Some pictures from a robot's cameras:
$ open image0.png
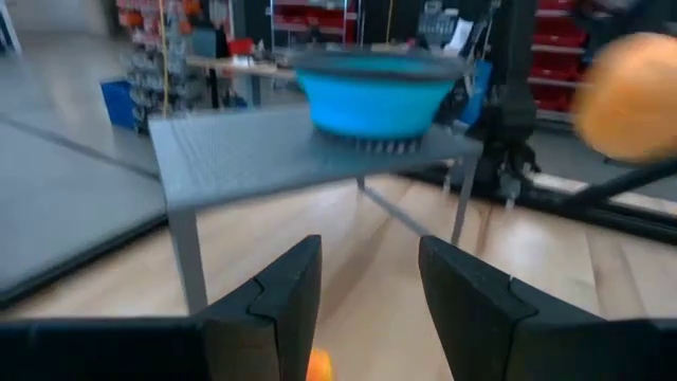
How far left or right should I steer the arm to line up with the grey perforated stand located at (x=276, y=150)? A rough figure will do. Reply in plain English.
With respect to the gripper tips, the lateral displacement of the grey perforated stand located at (x=276, y=150) is 7cm to the left.
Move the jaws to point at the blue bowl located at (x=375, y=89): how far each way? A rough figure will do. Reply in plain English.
The end effector points straight at the blue bowl located at (x=375, y=89) after shifting 2cm to the right and 4cm up.
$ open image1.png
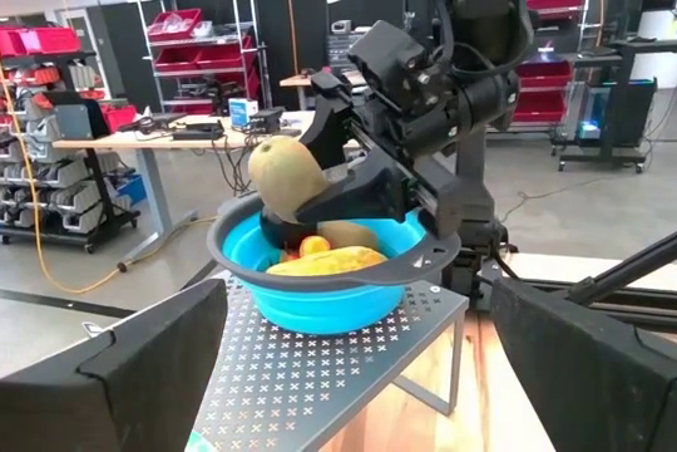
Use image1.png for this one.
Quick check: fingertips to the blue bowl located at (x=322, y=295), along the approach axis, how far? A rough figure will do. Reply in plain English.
The fingertips would draw level with the blue bowl located at (x=322, y=295) after a forward move of 16cm.
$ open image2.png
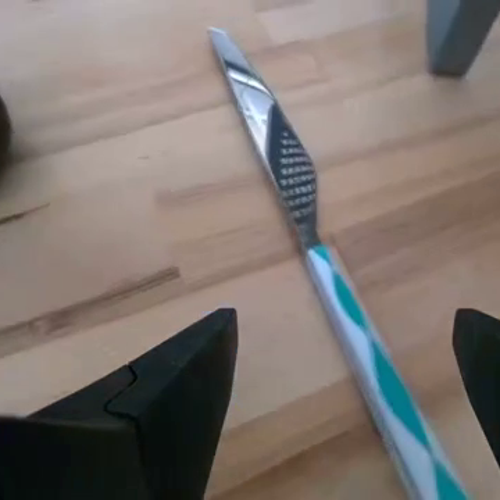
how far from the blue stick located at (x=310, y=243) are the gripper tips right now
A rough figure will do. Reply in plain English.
Right now, the blue stick located at (x=310, y=243) is 5cm from the gripper tips.
